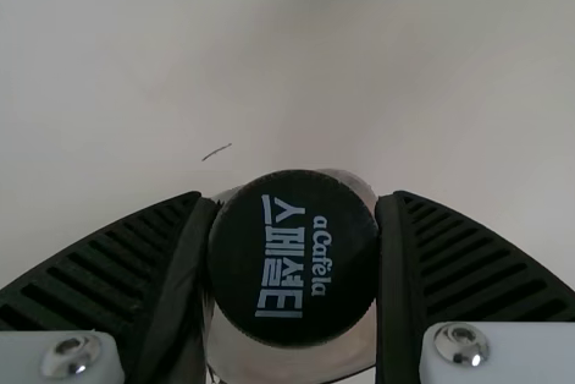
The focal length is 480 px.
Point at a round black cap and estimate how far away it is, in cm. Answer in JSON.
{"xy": [293, 254], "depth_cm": 10.5}
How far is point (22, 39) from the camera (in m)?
0.355
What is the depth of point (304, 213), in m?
0.108
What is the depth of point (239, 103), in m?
0.343
